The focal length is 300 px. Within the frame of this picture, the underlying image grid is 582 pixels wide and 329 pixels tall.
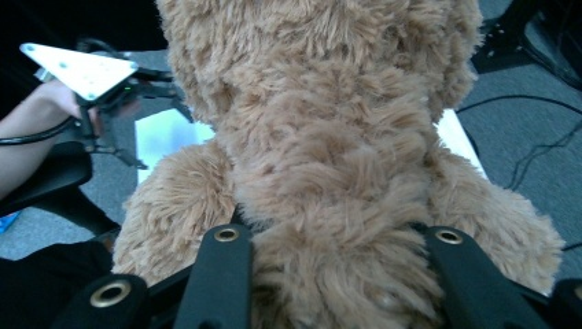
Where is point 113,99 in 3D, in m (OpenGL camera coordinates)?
(-0.214, 0.080, -0.357)

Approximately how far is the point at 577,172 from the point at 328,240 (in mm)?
1581

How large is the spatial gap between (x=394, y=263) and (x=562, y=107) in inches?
66.99

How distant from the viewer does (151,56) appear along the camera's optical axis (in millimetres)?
1464

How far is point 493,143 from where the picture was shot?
4.076ft

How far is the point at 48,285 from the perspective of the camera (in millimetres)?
464

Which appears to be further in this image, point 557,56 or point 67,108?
point 557,56

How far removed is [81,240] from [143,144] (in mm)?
908

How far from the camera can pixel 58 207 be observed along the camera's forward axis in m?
0.55

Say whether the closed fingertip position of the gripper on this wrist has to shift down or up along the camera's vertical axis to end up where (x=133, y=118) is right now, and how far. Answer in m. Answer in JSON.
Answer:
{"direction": "up", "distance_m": 0.227}

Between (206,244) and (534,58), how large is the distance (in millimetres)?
1810

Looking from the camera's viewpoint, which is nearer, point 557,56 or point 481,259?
point 481,259

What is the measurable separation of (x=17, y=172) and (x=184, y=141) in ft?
0.82

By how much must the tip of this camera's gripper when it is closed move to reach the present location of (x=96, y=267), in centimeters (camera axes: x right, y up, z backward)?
(-37.4, -18.6, -44.5)

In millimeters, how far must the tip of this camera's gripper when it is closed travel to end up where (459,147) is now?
493

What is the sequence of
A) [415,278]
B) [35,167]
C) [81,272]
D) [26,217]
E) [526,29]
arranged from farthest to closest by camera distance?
[526,29], [26,217], [81,272], [35,167], [415,278]

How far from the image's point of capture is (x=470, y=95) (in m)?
1.33

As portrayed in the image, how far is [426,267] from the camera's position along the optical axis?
0.217 feet

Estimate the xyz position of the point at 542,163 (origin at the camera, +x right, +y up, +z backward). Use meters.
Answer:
(1.024, 0.006, -1.197)

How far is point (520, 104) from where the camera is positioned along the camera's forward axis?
130.3 cm

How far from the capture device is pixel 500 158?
3.985ft

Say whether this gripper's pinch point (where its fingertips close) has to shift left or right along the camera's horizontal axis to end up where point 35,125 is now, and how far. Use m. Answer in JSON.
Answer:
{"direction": "left", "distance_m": 0.376}

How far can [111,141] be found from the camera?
1.201 ft

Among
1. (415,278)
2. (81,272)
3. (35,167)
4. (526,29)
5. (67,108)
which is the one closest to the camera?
(415,278)

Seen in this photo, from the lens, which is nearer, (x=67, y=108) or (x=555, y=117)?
(x=67, y=108)

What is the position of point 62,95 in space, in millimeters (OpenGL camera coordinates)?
(-303, 93, -393)

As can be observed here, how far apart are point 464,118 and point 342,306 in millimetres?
1458
